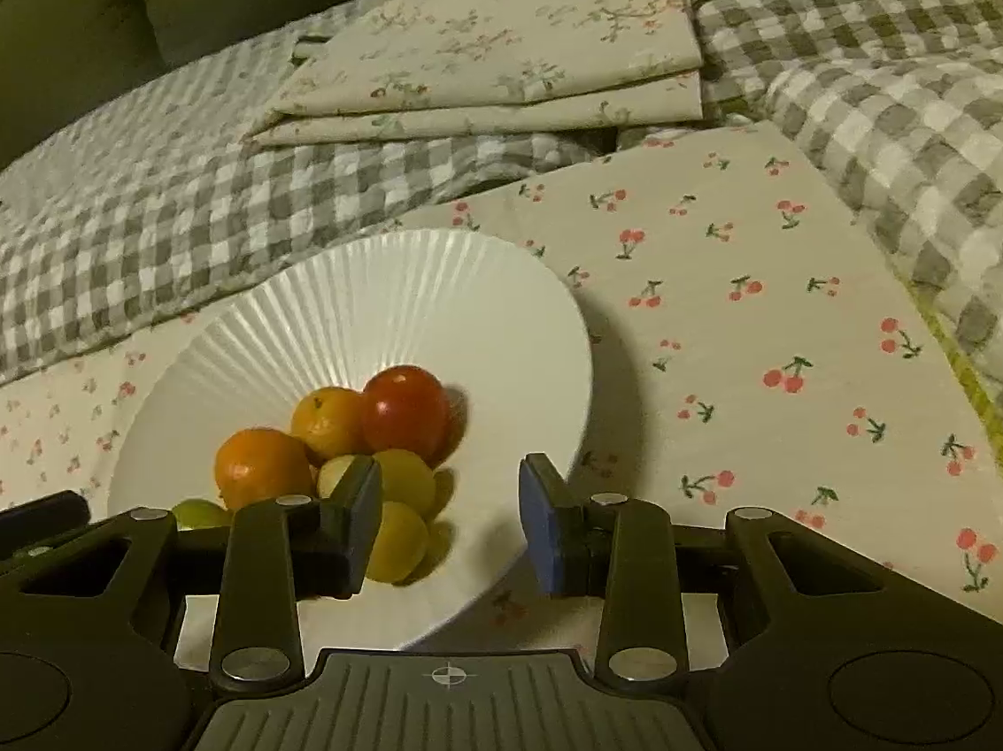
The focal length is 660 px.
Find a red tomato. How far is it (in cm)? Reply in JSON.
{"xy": [403, 402], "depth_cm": 24.0}
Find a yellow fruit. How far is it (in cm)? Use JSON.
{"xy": [328, 413], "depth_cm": 25.7}
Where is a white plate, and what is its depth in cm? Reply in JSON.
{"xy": [466, 305], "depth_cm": 28.0}
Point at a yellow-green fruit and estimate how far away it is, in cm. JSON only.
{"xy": [403, 537], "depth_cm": 19.3}
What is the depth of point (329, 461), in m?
0.25
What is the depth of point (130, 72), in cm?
84.7
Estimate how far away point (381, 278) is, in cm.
31.1
